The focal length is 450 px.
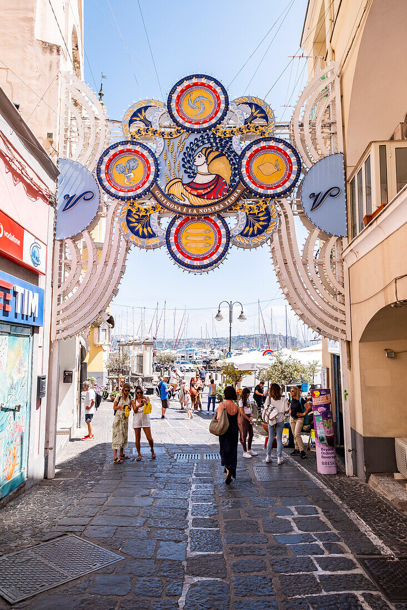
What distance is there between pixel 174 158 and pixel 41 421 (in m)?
5.90

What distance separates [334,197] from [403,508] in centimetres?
569

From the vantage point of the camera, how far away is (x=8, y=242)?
657 centimetres

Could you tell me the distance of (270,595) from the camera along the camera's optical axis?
4.12 metres

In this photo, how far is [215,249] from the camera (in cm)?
930

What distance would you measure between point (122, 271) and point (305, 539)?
600 cm

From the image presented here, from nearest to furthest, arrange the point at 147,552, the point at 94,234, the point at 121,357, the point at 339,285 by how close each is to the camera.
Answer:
1. the point at 147,552
2. the point at 339,285
3. the point at 94,234
4. the point at 121,357

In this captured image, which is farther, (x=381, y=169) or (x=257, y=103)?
(x=257, y=103)

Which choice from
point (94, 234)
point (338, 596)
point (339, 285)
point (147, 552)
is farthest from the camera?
point (94, 234)

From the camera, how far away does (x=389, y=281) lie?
6559 mm

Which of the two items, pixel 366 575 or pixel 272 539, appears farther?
pixel 272 539

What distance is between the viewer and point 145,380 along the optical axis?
29.2 meters

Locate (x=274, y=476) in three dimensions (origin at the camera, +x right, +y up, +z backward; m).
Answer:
(1.29, -3.13, -8.27)

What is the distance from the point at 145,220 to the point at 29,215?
8.13ft

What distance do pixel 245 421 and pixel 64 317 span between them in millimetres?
4466

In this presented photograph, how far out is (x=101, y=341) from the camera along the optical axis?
2266 cm

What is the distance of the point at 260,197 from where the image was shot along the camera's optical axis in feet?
30.6

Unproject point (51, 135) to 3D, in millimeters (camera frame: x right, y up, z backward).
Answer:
(-3029, 3401, -9039)

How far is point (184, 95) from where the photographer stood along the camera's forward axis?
9.51m

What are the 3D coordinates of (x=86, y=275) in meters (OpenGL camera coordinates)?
(-2.35, 0.60, -9.12)

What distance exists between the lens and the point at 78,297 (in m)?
9.07

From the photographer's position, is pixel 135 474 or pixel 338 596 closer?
pixel 338 596

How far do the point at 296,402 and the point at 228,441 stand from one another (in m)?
2.83
